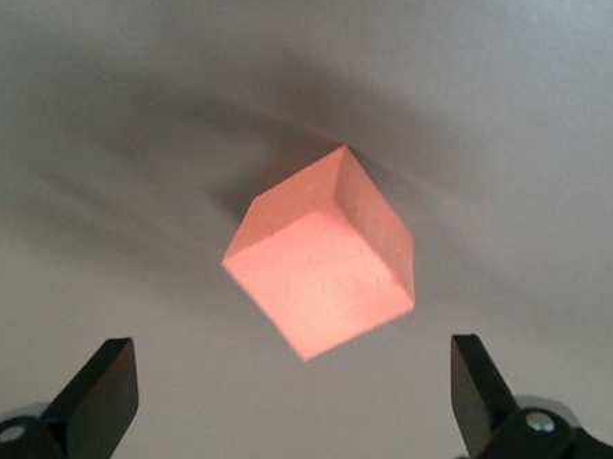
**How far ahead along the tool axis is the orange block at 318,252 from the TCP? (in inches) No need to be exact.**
Something like 2 in.

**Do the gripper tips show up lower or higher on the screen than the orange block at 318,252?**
In the picture, the gripper tips appear lower than the orange block at 318,252.

